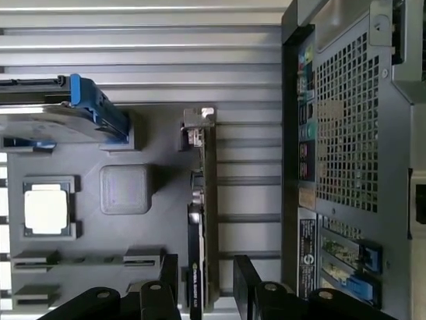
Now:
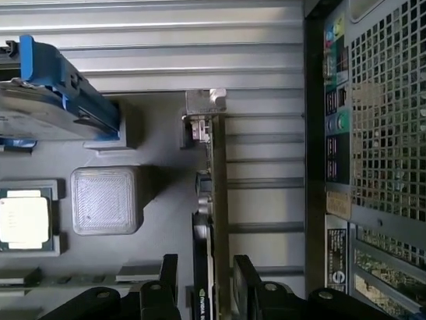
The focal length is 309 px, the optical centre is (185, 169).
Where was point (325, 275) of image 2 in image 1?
[297, 258]
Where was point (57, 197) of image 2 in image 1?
[74, 190]
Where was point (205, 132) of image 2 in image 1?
[198, 138]
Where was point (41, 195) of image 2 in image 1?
[61, 189]
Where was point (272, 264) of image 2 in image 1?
[254, 249]
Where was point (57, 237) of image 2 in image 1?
[73, 224]
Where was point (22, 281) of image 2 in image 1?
[45, 260]
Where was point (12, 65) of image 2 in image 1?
[63, 93]
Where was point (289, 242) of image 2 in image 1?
[268, 230]
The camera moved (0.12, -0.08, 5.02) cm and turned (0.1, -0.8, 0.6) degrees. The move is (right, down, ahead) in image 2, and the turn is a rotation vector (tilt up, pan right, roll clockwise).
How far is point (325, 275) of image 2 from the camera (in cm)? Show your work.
In image 1: (297, 258)
Lens distortion: small
Corrected for the turn = (297, 258) rotated by (-0.1, 0.8, -0.6) degrees = (303, 258)
Shift in x = 303 - 325 = -22 px
Pixels from centre = 303 - 185 = 118 px
Depth = (focal length * move right - pixels from centre * move ahead) / shift = (309 * 0.12 - 118 * 5.02) / (-22) = (37.08 - 592.36) / (-22) = -555.28 / (-22) = 25.2 cm
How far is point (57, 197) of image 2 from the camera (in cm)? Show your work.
In image 1: (74, 190)
Lens distortion: small
Corrected for the turn = (74, 190) rotated by (-0.1, 0.8, -0.6) degrees = (79, 192)
Shift in x = 79 - 57 = 22 px
Pixels from centre = 79 - 185 = -106 px
Depth = (focal length * move right - pixels from centre * move ahead) / shift = (309 * 0.12 - (-106) * 5.02) / 22 = (37.08 - (-532.12)) / 22 = 569.2 / 22 = 25.9 cm
